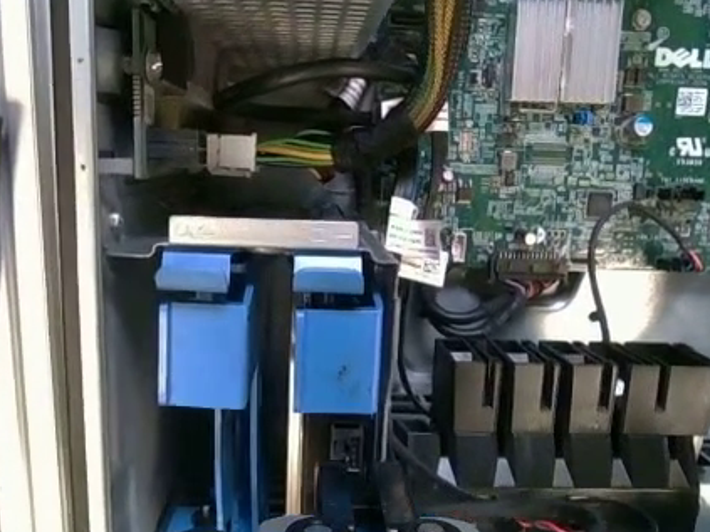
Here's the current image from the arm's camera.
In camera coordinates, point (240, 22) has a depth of 18 cm.
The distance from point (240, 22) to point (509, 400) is 15 cm.
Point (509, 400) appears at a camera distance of 23 cm.
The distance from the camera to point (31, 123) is 30 cm.
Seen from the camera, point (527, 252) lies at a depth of 30 cm.
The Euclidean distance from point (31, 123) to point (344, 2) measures 21 cm.
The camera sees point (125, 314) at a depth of 16 cm.
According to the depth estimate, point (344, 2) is 16 cm from the camera.
